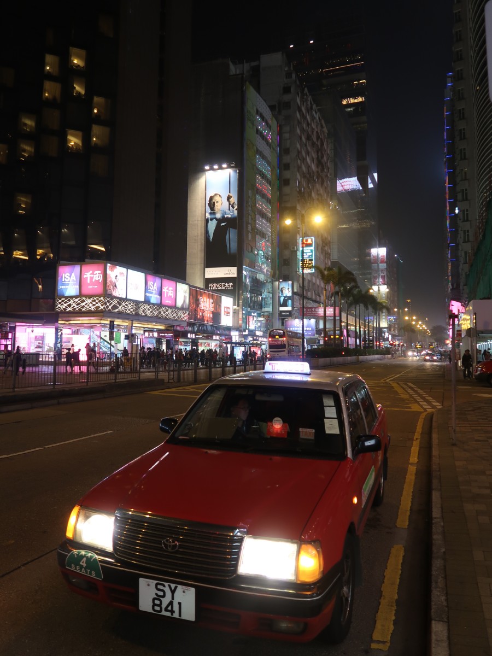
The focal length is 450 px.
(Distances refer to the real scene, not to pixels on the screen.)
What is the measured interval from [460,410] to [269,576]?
40.9ft

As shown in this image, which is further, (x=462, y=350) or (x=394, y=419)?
(x=462, y=350)

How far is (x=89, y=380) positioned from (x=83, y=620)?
55.1 ft

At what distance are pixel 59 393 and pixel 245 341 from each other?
4369 centimetres

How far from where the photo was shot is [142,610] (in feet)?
7.89

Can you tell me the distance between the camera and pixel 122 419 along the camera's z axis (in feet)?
37.7

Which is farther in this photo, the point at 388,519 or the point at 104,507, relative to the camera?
the point at 388,519

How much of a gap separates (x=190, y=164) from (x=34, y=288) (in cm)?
4156

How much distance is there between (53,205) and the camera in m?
47.6

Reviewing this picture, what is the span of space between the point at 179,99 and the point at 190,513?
65668mm

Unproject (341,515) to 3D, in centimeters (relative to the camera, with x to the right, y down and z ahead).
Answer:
(58, 114, 274)

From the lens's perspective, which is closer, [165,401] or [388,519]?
[388,519]

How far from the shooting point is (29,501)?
527 centimetres

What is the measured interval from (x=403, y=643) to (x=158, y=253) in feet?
182

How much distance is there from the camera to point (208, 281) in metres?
72.4

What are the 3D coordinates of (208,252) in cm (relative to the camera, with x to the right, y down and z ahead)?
(-613, -1213, 7256)

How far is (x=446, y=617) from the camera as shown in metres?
2.81

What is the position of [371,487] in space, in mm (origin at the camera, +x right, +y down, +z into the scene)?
(1174, 1496, 4207)

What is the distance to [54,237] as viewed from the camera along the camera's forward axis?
47.3 metres

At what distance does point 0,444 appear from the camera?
8.53 meters

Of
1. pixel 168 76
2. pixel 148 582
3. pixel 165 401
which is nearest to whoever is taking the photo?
pixel 148 582

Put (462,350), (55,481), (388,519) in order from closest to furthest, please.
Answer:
(388,519)
(55,481)
(462,350)

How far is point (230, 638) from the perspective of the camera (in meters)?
2.73
